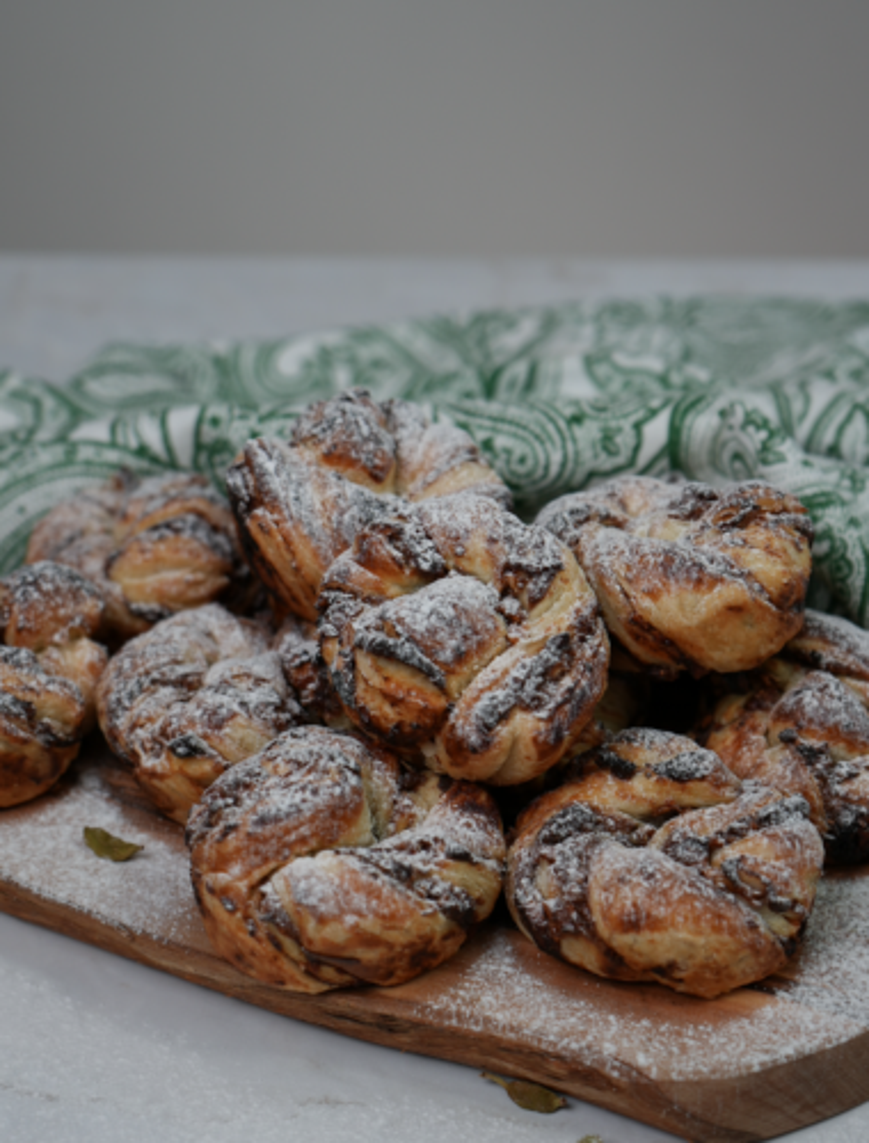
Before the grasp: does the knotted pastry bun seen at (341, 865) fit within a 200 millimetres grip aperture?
Yes.

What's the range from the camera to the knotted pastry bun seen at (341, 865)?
526 millimetres.

